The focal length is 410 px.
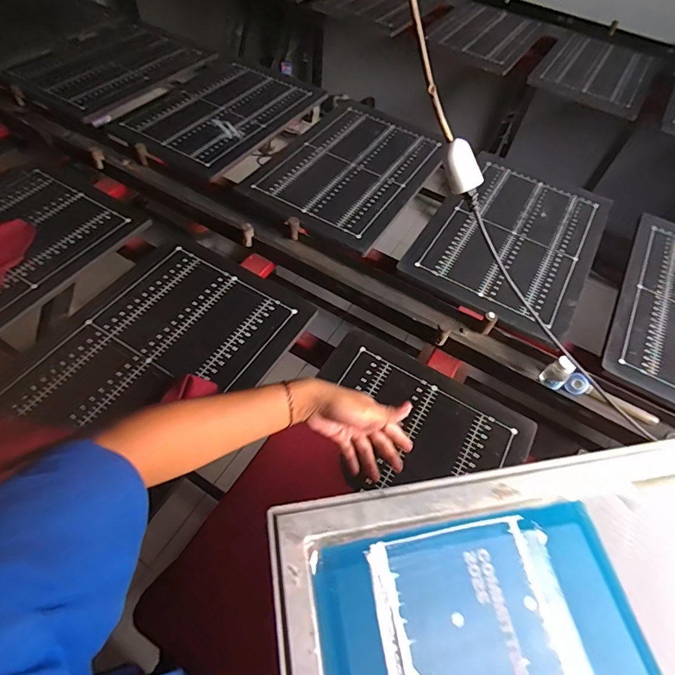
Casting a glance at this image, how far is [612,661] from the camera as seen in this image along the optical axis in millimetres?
404

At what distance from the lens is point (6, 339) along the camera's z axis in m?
1.14

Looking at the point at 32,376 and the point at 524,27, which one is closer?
the point at 32,376

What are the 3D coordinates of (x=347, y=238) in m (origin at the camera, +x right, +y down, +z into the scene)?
(0.026, -0.248, 1.038)

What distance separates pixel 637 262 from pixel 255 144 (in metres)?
1.15

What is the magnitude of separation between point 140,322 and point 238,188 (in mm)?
486

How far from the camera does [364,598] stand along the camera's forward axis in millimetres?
421

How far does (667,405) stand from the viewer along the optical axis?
0.83m

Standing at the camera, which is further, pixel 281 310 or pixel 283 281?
pixel 283 281

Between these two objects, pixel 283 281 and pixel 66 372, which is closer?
pixel 66 372

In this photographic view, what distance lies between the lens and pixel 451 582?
436 millimetres

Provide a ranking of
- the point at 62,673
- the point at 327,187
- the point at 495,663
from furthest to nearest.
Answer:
the point at 327,187
the point at 495,663
the point at 62,673

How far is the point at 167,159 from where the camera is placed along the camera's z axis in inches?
47.08

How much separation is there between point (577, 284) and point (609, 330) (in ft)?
0.47

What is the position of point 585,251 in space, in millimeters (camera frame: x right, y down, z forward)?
(651, -225, 1090)

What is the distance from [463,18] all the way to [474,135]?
0.63 m

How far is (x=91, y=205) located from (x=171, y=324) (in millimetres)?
498

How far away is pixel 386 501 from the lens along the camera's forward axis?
45.2cm

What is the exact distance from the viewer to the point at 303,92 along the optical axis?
1.49m

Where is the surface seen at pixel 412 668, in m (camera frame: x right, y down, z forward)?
(0.070, 0.312, 0.391)

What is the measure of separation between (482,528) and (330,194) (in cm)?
92.9

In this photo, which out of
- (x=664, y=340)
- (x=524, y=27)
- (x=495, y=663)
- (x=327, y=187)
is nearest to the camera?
(x=495, y=663)

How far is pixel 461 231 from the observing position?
1.09 meters
